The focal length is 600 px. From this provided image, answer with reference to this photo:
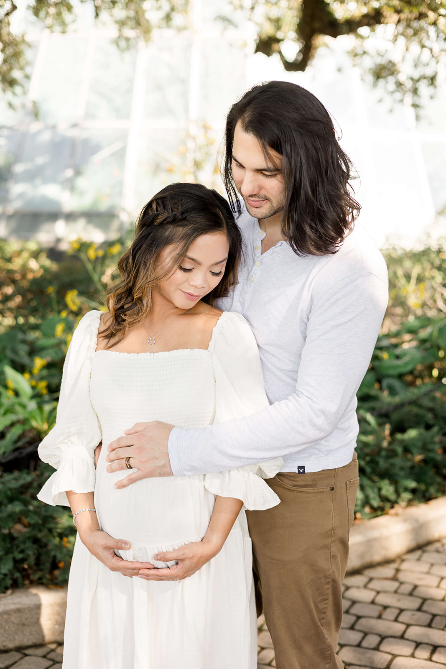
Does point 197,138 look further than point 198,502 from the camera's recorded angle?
Yes

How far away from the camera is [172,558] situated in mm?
1646

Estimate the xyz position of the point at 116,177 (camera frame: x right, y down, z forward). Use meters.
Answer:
(-1.88, -2.77, 10.54)

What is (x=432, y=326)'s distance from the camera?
490cm

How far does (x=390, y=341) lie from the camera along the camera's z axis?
513cm

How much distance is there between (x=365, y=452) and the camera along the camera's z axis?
389 centimetres

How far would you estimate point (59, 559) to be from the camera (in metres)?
2.92

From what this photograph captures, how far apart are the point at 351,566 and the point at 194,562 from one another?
6.58 ft

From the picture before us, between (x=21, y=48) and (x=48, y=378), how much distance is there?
3.48 m

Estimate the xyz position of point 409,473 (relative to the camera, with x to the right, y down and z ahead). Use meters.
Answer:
(1.25, 0.93, 4.00)

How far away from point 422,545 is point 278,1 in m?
6.37

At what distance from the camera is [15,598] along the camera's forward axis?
275 centimetres

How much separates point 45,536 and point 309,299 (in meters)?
2.11

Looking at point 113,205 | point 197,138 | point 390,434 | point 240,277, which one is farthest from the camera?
point 113,205

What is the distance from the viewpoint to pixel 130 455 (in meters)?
1.64

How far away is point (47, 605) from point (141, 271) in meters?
1.81

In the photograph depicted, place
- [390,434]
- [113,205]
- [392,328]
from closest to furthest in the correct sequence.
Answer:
[390,434] < [392,328] < [113,205]

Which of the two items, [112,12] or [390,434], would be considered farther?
[112,12]

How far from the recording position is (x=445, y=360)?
4.71m

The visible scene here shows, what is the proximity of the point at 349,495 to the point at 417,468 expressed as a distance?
7.85 ft

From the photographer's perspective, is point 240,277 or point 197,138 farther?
point 197,138

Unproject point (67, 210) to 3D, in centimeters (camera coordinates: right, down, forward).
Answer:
(-279, -223, 1072)

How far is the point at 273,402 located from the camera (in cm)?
177
